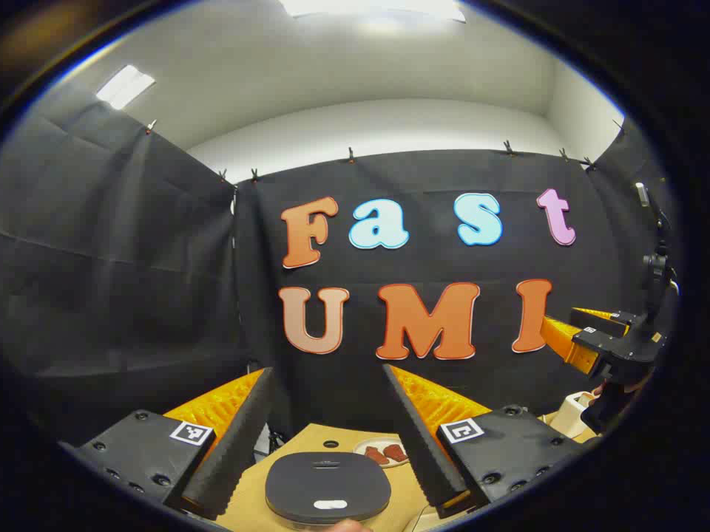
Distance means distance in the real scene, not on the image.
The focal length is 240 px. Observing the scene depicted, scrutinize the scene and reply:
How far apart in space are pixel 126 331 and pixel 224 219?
0.81 metres

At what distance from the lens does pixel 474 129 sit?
124.5cm

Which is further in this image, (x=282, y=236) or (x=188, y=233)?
(x=282, y=236)

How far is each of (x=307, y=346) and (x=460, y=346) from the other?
59.7 centimetres

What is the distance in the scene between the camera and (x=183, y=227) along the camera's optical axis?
75.2 cm

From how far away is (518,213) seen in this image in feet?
2.45

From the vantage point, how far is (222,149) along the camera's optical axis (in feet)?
5.75

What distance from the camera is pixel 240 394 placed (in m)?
0.11

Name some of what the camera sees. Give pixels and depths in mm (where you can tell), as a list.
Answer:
- pale container (575, 410)
- rice cooker (328, 484)
- wooden table (299, 437): 659 mm

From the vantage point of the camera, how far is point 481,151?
2.921ft

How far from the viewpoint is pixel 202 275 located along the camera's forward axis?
83.5 centimetres

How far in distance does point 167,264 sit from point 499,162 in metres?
1.46

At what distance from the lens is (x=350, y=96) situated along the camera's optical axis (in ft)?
5.16

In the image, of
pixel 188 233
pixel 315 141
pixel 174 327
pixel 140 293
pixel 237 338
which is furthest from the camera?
pixel 315 141

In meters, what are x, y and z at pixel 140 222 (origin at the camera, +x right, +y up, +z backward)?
(-0.705, 0.173, -0.534)

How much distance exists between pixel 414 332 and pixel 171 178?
116.3 cm

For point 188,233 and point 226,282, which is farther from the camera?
point 226,282

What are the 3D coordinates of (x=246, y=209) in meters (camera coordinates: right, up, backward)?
(-0.576, 0.352, -1.142)
